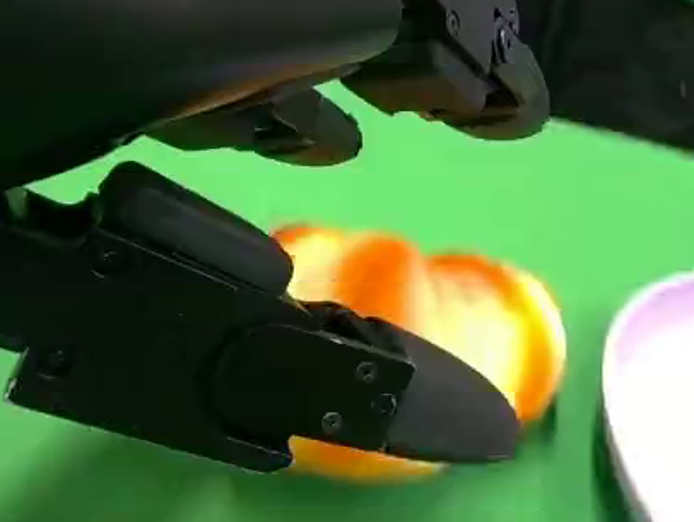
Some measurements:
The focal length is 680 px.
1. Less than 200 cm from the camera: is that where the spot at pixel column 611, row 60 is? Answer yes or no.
yes
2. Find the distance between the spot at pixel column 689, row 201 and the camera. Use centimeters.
roughly 38 cm
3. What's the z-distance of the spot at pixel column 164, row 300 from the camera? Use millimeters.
roughly 88 mm
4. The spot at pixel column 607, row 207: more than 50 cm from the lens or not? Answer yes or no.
no
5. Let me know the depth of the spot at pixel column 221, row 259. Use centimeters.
roughly 9 cm
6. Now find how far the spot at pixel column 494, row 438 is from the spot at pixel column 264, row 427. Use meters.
roughly 0.04 m
